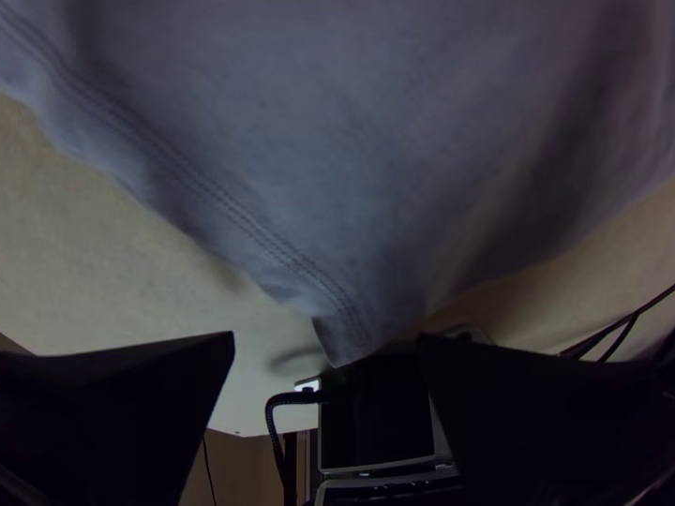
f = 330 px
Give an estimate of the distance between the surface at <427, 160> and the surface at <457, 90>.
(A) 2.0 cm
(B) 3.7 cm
(A)
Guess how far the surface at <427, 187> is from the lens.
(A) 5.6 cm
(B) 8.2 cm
(B)
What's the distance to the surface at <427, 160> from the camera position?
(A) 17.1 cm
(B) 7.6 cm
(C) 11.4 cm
(B)
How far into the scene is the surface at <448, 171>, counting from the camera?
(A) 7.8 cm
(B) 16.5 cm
(A)
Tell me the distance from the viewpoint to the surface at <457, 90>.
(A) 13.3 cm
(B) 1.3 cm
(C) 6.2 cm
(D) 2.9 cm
(C)
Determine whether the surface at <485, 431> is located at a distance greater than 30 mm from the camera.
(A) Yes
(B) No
(A)
